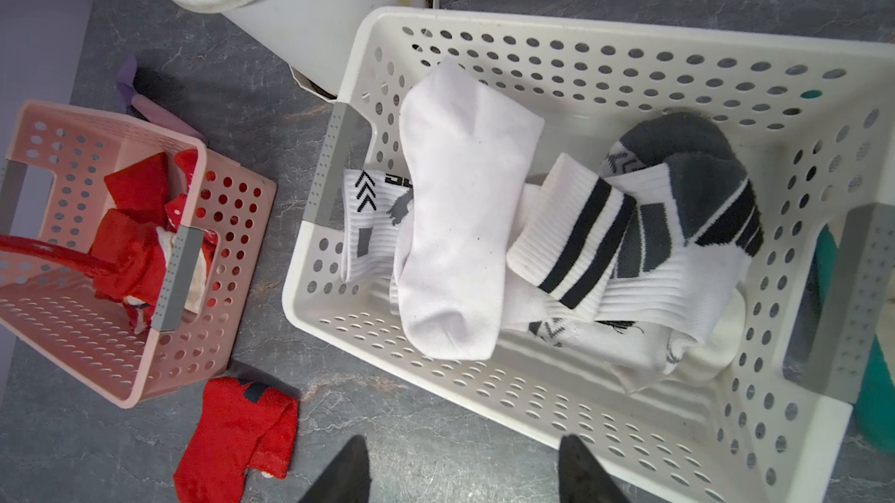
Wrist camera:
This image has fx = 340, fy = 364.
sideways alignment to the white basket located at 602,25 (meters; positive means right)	+0.07
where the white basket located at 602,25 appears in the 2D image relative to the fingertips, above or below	above
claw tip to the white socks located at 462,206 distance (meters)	0.14
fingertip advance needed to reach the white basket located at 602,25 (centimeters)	15
